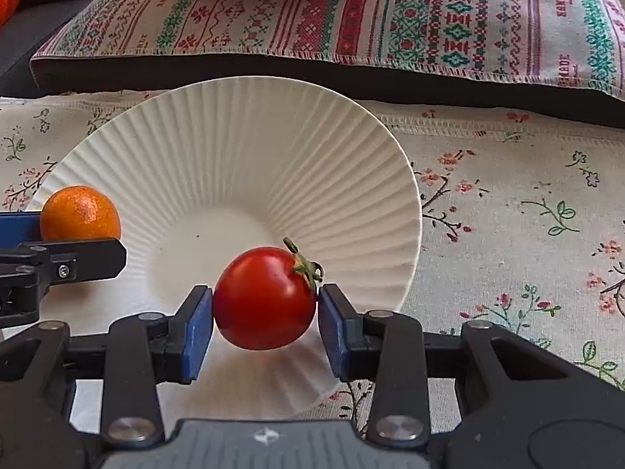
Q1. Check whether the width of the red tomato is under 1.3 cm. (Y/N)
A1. N.

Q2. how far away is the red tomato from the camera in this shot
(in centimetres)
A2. 13.4 cm.

